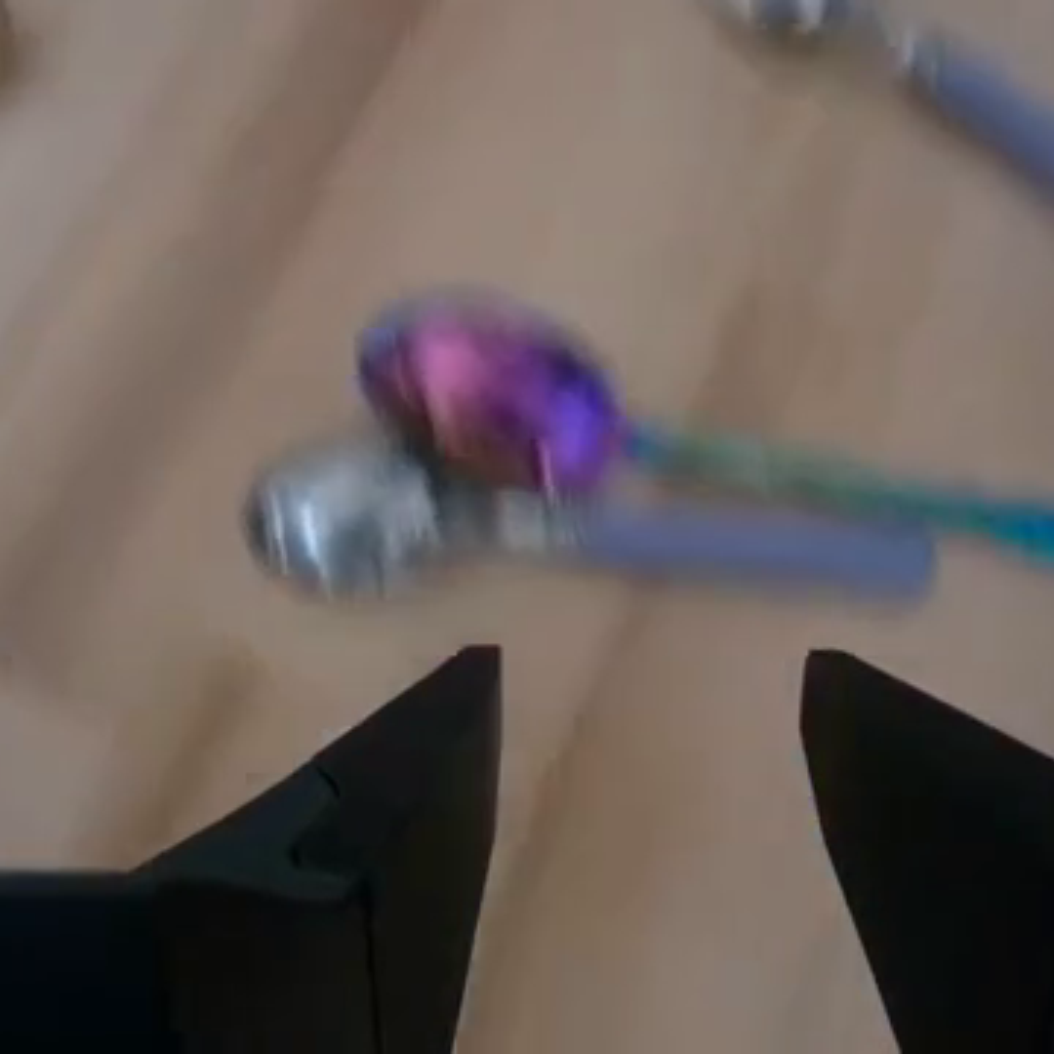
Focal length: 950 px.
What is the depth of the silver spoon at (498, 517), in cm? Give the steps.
Physical size ~ 13.7 cm
Opposite edges: (247, 516), (812, 519)
Apparent size = sqrt((812 - 247)**2 + (519 - 516)**2) = 565 px
Depth = focal length * physical size / apparent size = 950 * 13.7 / 565 = 23.0 cm
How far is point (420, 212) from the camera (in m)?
0.25
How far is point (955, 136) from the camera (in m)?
0.26
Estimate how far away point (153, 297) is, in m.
0.24
